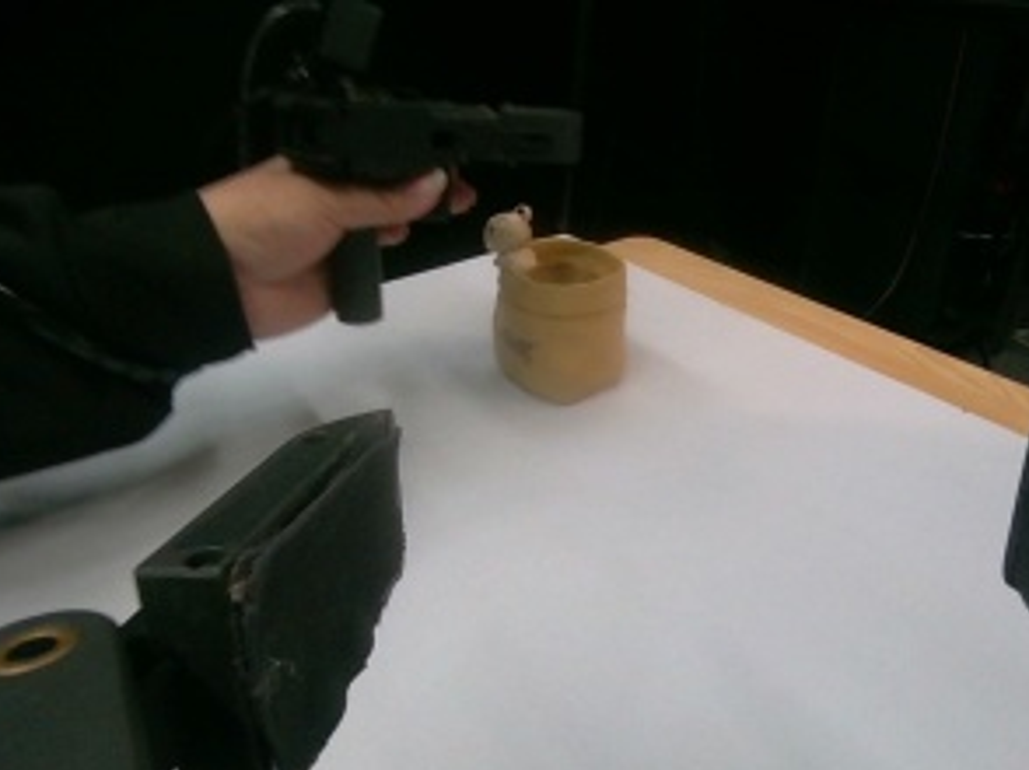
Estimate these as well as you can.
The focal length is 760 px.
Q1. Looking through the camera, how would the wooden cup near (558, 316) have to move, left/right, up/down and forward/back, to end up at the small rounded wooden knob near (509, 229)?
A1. left: 2.8 centimeters, up: 5.0 centimeters, forward: 0.6 centimeters

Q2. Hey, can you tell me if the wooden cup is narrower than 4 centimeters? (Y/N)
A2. N

